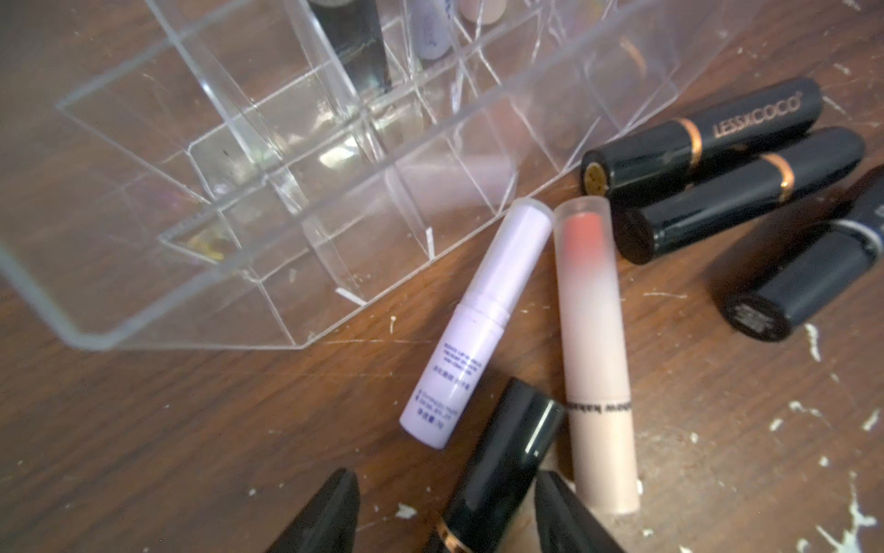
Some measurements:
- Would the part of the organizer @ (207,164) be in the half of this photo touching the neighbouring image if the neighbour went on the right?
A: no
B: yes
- A
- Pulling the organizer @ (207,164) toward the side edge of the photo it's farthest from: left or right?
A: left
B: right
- B
